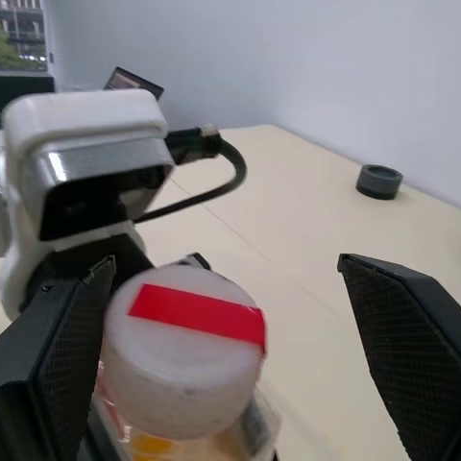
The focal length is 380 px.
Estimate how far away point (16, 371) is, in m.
0.06
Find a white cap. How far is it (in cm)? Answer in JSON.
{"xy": [180, 383], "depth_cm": 8.6}
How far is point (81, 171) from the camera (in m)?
0.11
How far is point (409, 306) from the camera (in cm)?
7.3
